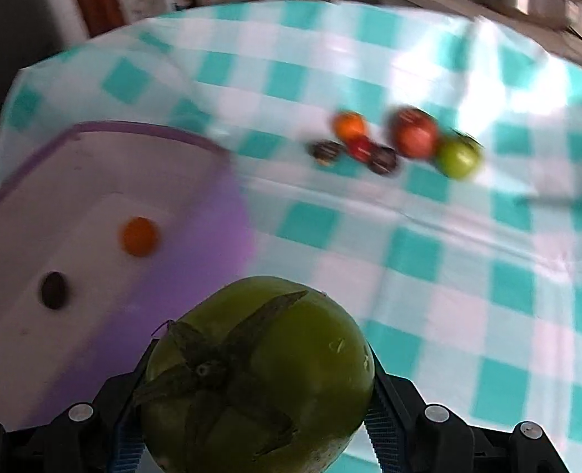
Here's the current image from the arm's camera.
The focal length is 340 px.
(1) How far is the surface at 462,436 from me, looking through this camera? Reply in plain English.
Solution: The range from the camera to the surface at 462,436 is 6.4 cm.
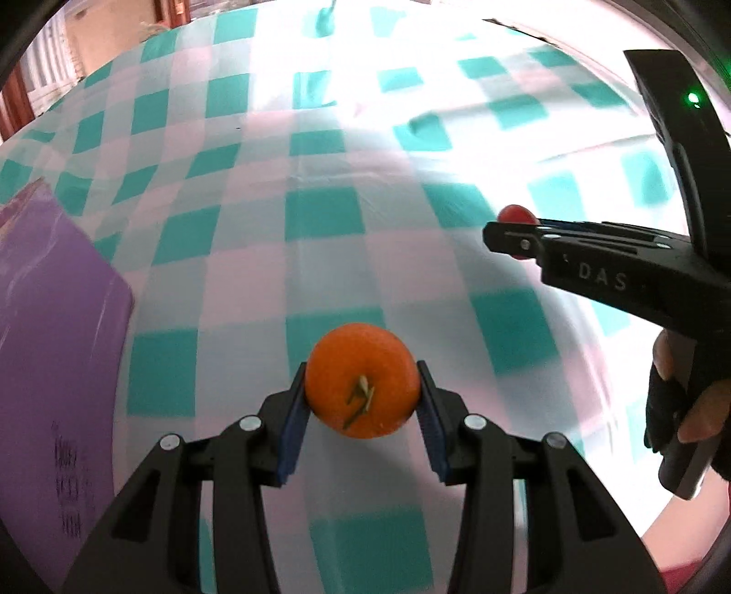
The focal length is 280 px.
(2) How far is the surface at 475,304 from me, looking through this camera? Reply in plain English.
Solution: The range from the camera to the surface at 475,304 is 16.8 cm.
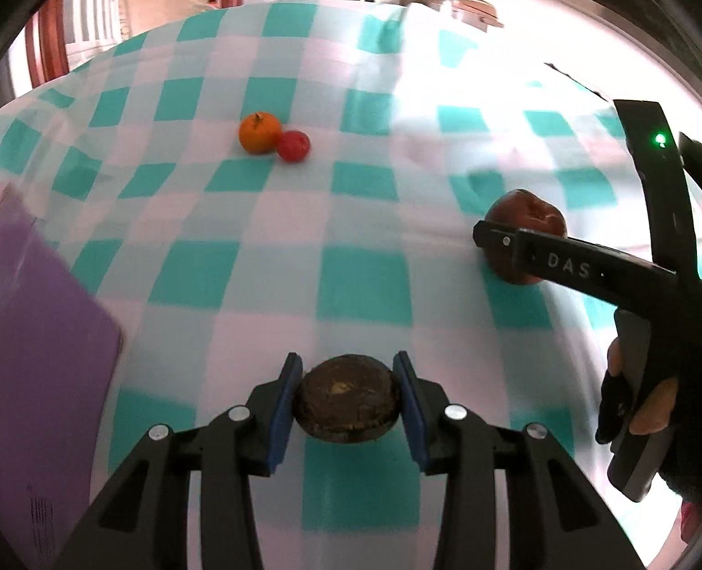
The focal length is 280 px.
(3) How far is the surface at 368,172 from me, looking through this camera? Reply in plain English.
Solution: The range from the camera to the surface at 368,172 is 24.2 cm.
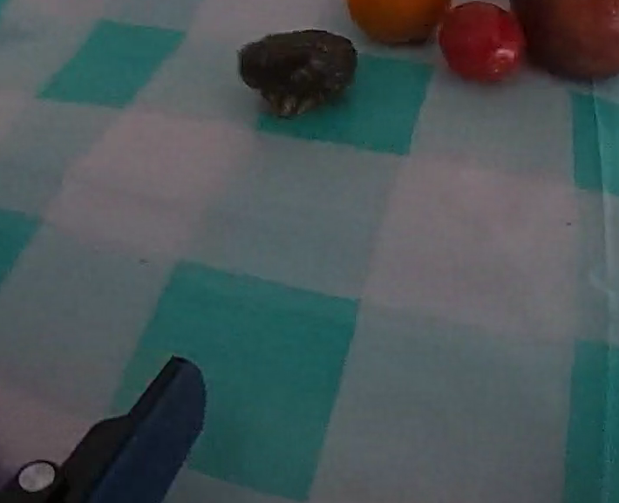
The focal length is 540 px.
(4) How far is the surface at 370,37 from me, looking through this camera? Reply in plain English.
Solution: The range from the camera to the surface at 370,37 is 21.6 cm.
